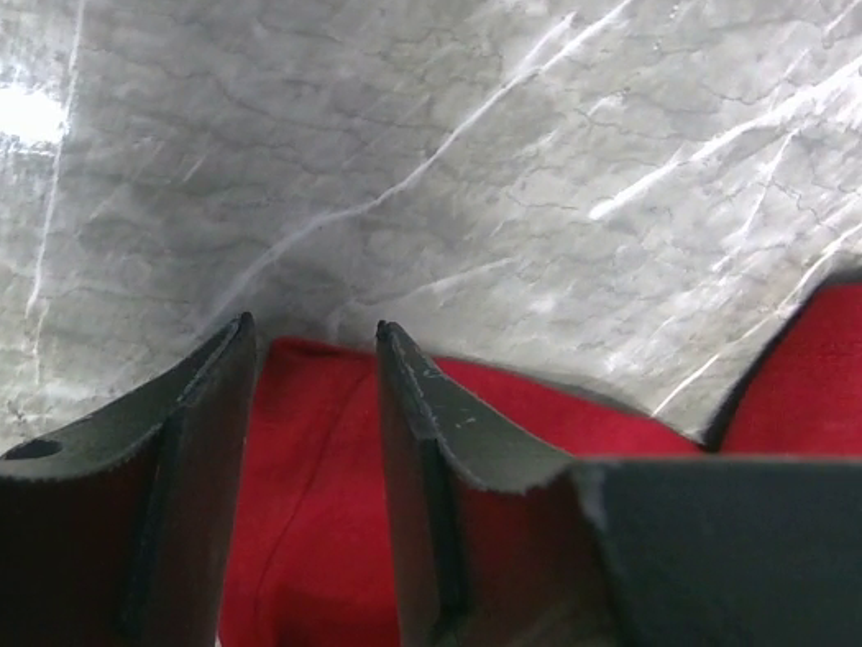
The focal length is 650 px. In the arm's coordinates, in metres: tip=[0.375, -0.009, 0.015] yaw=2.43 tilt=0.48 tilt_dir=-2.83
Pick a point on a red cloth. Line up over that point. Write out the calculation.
Red cloth: pixel (311, 564)
Spot straight below the gripper: (308, 318)
Offset right in the picture ≈ -0.002 m
Offset up in the picture ≈ -0.082 m
Picture right, in the arm's axes = (cos(yaw), sin(yaw)) = (cos(2.43), sin(2.43)) = (-0.757, 0.653)
Picture up, in the arm's axes = (-sin(yaw), cos(yaw)) = (-0.653, -0.757)
Move = offset right · picture right + offset up · picture up = -0.002 · (-0.757, 0.653) + (-0.082) · (-0.653, -0.757) = (0.055, 0.061) m
Target = tip + move = (0.375, -0.009) + (0.055, 0.061) = (0.430, 0.052) m
Length of the move = √(0.055² + 0.061²) = 0.082 m
Already lined up (within 0.02 m)? 0.082 ≥ 0.02, so no
